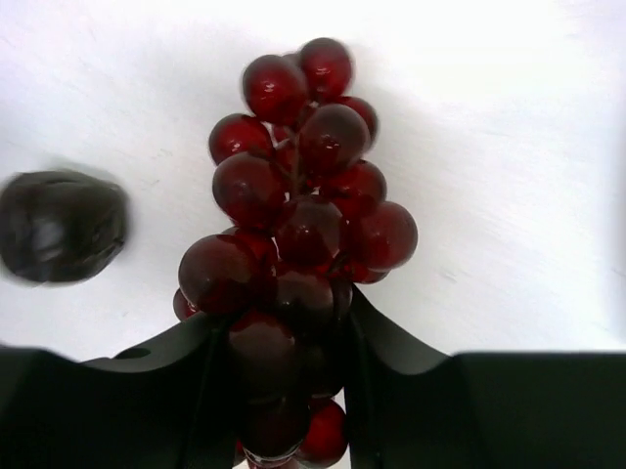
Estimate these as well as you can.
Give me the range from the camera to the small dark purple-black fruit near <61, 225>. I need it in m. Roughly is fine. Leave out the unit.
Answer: 0.19
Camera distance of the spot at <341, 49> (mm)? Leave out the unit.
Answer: 139
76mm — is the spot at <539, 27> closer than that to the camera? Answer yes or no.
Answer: No.
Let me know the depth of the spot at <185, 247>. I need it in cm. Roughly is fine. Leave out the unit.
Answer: 24
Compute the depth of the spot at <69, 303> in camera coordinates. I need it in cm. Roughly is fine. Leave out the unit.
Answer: 28
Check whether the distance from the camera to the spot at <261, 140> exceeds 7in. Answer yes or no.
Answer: No.
